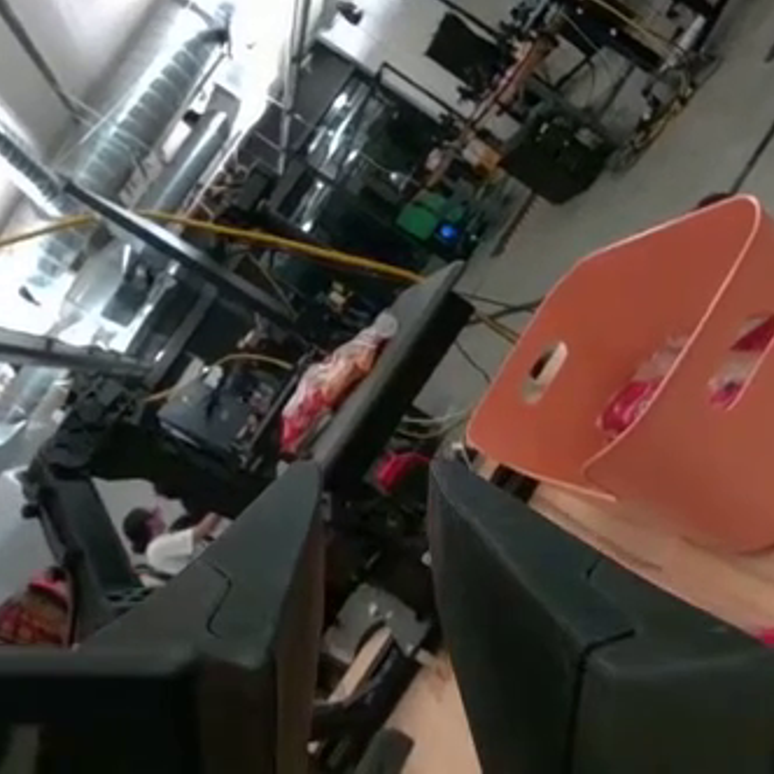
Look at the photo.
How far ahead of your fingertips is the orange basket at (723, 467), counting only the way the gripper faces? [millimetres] Around 251 millimetres forward.
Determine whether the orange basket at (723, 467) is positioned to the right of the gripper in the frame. Yep
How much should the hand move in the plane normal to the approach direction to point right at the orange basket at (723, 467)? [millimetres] You'd move 204 millimetres right and 135 millimetres down.
